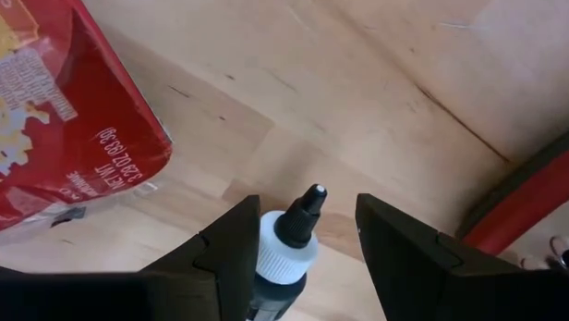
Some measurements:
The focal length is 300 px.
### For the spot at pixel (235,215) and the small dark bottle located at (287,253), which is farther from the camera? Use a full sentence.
Of the spot at pixel (235,215) and the small dark bottle located at (287,253), the more distant from the viewpoint is the small dark bottle located at (287,253).

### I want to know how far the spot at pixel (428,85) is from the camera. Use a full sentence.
The z-distance from the camera to the spot at pixel (428,85) is 4.0 inches.

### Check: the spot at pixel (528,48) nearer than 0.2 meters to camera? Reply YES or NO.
YES

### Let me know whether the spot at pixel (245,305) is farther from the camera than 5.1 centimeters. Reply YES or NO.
YES

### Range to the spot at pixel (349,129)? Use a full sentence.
Along the camera's viewing axis, the spot at pixel (349,129) is 4.3 inches out.

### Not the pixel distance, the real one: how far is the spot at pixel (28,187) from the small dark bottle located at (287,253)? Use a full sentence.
The distance of the spot at pixel (28,187) from the small dark bottle located at (287,253) is about 3.3 inches.

